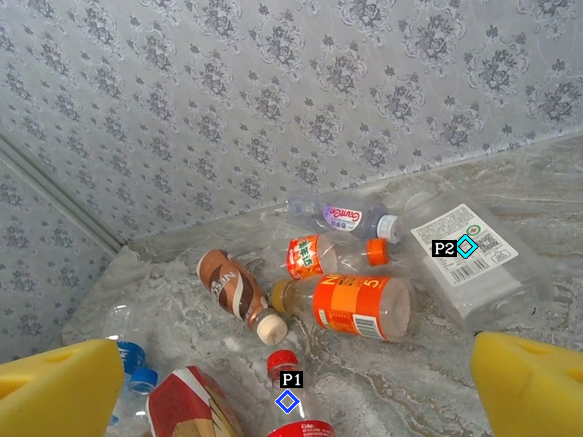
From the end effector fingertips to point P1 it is 249 millimetres.
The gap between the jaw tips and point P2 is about 278 millimetres.
